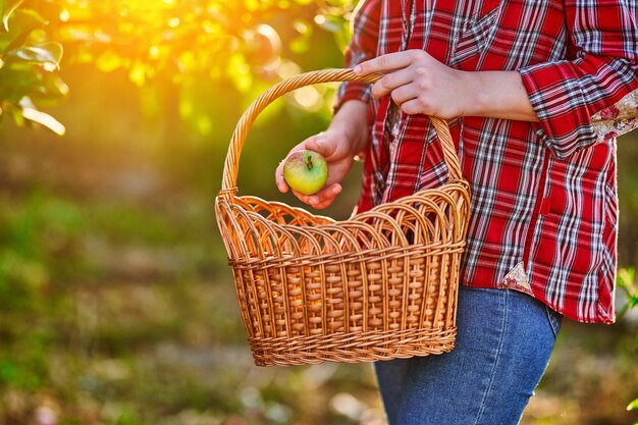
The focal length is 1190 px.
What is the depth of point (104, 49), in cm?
231.9
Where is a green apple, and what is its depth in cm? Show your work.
Pixel: (306, 171)
Opposite edges: (286, 158), (324, 183)
Size in the image = √((324 - 286)² + (183 - 158)²) = 45 px
Physical size ≈ 6.9 cm
Depth = focal length × physical size / size in the image = 1190 × 6.9 / 45 = 182.5 cm
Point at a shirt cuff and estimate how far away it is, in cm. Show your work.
Pixel: (559, 107)
Opposite edges: (542, 64), (575, 151)
Size in the image = √((575 - 542)² + (151 - 64)²) = 93 px
Physical size ≈ 12.6 cm
Depth = focal length × physical size / size in the image = 1190 × 12.6 / 93 = 161.2 cm
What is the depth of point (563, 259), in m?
1.687
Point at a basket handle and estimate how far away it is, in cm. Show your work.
Pixel: (302, 83)
Opposite edges: (236, 125), (442, 119)
Size in the image = √((442 - 236)² + (125 - 119)²) = 206 px
Physical size ≈ 30.0 cm
Depth = focal length × physical size / size in the image = 1190 × 30.0 / 206 = 173.3 cm
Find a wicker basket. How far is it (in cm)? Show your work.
Pixel: (343, 263)
Opposite edges: (219, 228), (456, 294)
Size in the image = √((456 - 219)² + (294 - 228)²) = 246 px
Physical size ≈ 33.8 cm
Depth = focal length × physical size / size in the image = 1190 × 33.8 / 246 = 163.5 cm
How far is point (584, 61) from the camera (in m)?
1.634
